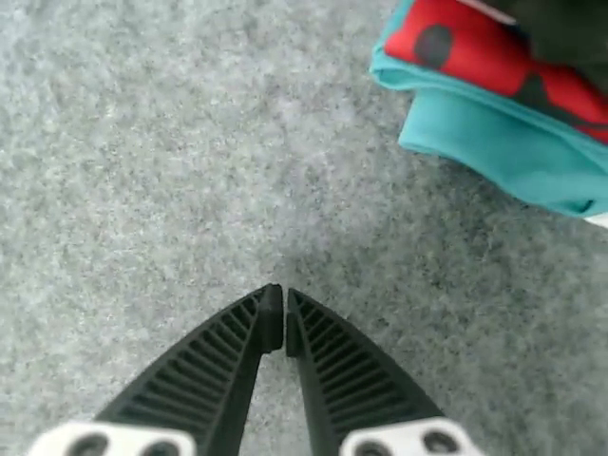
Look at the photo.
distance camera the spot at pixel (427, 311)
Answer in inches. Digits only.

5.1

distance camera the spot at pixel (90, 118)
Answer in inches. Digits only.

6.0

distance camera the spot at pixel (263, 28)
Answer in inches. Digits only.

5.8

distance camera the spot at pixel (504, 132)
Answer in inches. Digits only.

4.2

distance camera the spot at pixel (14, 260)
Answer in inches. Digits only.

5.8

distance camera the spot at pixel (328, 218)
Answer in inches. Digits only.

5.4

